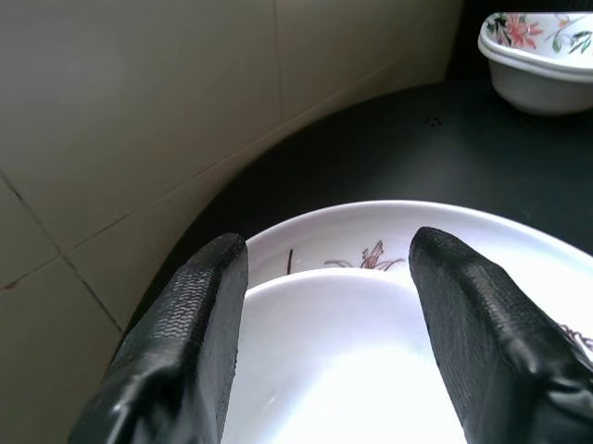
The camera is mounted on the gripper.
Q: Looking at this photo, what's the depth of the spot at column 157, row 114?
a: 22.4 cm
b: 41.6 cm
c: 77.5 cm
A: a
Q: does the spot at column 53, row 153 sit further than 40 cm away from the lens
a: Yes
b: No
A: b
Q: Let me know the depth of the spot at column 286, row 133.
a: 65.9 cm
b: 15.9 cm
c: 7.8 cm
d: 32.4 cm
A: d
